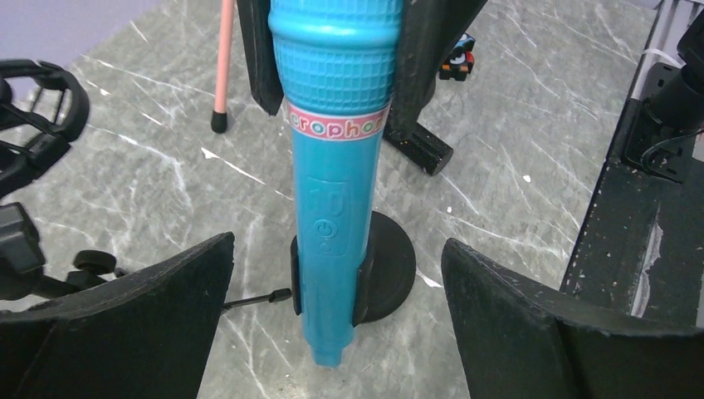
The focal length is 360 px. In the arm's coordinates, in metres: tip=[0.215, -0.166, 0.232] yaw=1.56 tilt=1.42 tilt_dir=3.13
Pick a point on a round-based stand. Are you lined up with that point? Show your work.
Round-based stand: at (392, 278)
Where the gripper would land, going straight down: (336, 247)
Offset right in the image: about 0.041 m
Offset up in the image: about 0.056 m, after correcting for the viewing angle (in raw pixels, the point is below the landing spot)
Image right, in the arm's axes = (cos(yaw), sin(yaw)) = (cos(1.56), sin(1.56)) = (0.011, 1.000)
Image up, in the arm's axes = (-sin(yaw), cos(yaw)) = (-1.000, 0.011)
Move = offset right * image right + offset up * image up = 0.041 * (0.011, 1.000) + 0.056 * (-1.000, 0.011) = (-0.056, 0.042) m
New position = tip + move = (0.215, -0.166) + (-0.056, 0.042) = (0.159, -0.124) m
Length of the move = sqrt((-0.056)^2 + 0.042^2) = 0.070 m
Lined up (within 0.02 m)? 0.070 >= 0.02, so no
